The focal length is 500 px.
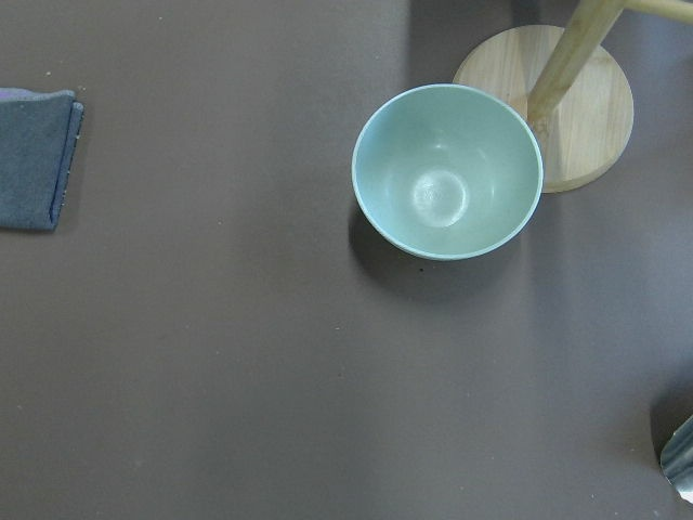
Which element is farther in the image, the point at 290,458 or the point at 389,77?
the point at 389,77

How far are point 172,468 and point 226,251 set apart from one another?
16.8 centimetres

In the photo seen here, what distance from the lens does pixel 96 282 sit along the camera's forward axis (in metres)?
0.407

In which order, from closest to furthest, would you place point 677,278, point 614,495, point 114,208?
point 614,495 < point 677,278 < point 114,208

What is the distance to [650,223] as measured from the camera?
15.59 inches

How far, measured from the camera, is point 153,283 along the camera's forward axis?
40.4 centimetres

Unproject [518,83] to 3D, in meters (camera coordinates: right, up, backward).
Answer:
(0.142, 0.146, -0.419)

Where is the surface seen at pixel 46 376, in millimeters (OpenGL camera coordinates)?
(-236, -92, -390)

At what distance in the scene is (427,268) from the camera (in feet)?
1.304

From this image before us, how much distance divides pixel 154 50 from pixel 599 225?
0.416m

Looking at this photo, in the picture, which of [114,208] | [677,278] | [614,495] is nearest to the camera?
[614,495]

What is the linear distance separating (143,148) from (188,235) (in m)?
0.091

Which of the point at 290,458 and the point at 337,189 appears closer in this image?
the point at 290,458

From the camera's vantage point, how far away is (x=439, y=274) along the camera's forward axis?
39.5cm

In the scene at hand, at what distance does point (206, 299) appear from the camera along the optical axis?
0.399 meters

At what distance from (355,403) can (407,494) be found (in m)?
0.073

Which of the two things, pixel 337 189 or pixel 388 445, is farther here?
pixel 337 189

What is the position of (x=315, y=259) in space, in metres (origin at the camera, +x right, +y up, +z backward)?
(-0.026, -0.001, -0.403)

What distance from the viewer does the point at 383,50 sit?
0.446 m

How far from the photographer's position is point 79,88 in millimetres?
452

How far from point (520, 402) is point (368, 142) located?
22.2 centimetres

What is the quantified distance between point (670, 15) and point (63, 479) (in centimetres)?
50.8

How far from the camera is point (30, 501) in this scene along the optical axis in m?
0.368
